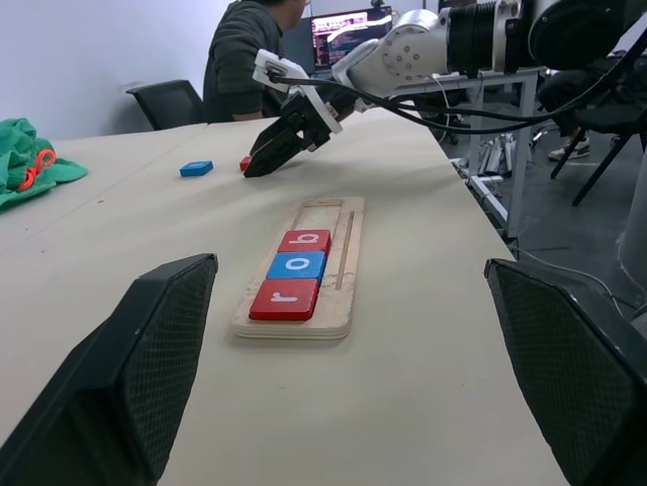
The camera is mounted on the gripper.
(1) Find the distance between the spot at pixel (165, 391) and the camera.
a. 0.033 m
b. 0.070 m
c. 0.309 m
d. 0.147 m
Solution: b.
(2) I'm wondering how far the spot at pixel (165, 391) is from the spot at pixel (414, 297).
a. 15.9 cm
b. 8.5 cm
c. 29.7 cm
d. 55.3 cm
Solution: a.
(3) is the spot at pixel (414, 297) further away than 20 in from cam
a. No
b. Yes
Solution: a.
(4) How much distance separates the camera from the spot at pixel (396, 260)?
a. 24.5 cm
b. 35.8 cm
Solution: a.
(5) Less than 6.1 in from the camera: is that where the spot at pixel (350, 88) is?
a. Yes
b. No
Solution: b.
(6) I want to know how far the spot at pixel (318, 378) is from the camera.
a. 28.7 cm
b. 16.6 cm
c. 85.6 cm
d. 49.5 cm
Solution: b.
